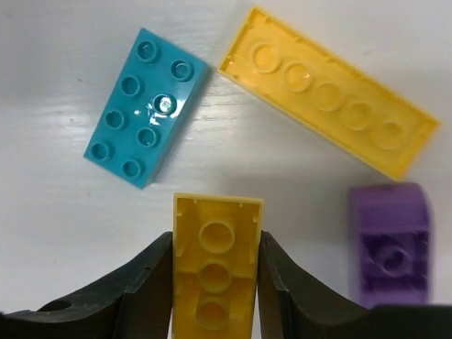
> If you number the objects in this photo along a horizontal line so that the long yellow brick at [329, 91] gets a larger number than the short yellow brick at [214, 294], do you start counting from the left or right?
left
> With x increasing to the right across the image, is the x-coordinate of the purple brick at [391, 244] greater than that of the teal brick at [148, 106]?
yes
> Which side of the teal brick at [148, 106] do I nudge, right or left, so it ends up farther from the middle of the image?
right
